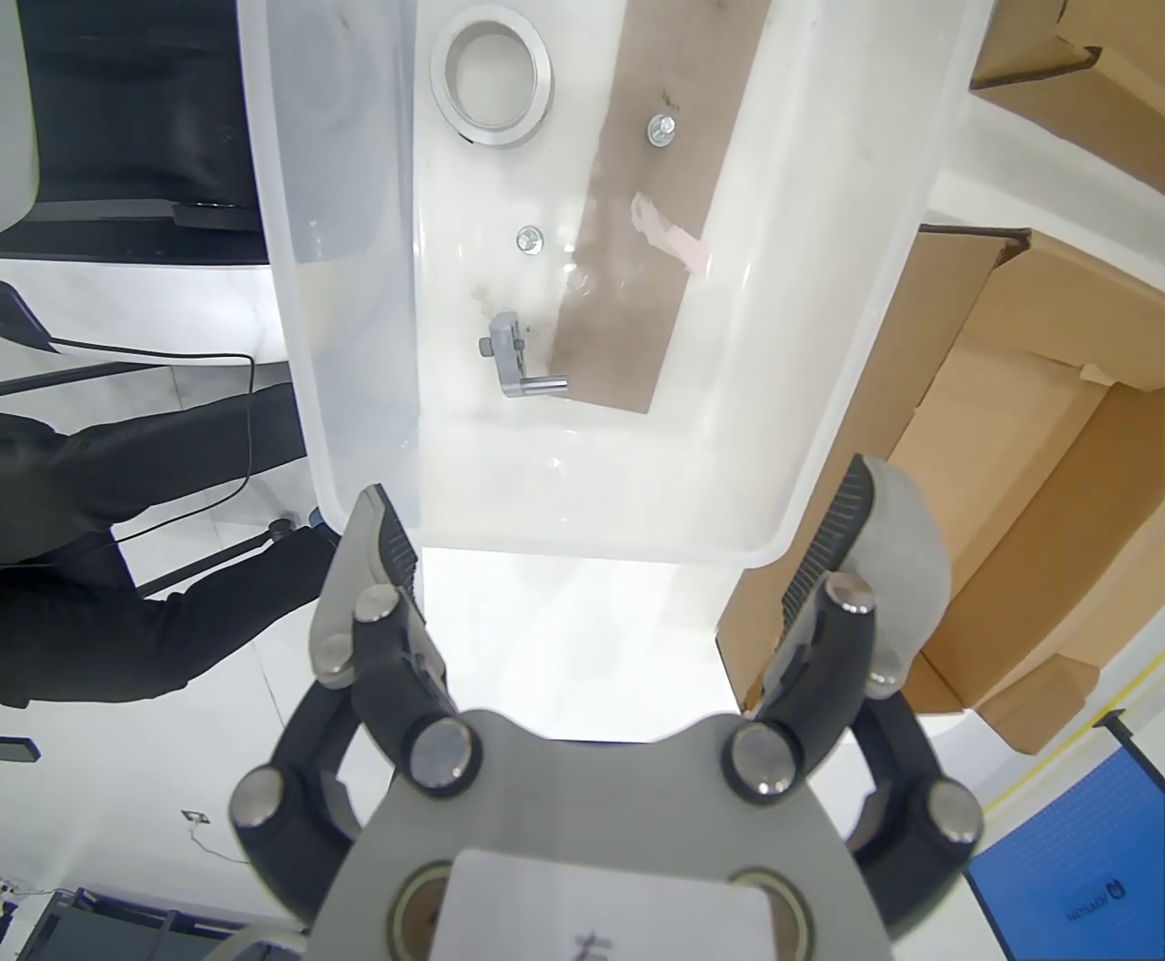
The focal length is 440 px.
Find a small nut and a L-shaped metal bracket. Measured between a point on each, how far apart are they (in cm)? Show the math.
Small nut: at (530, 238), depth ≈ 21.0 cm
L-shaped metal bracket: at (514, 364), depth ≈ 21.9 cm
Gap in the image plane ≈ 6.1 cm
Depth gap = 21.9 - 21.0 = 0.9 cm
Total distance = sqrt(gap in the image plane^2 + depth gap^2) = sqrt(6.1^2 + 0.9^2) = 6.2 cm
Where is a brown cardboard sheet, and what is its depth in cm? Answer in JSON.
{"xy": [638, 301], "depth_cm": 23.0}
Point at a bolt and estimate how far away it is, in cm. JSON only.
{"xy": [662, 130], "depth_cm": 18.4}
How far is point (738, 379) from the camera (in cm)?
25.7
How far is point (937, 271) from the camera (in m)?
0.20
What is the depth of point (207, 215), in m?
0.50
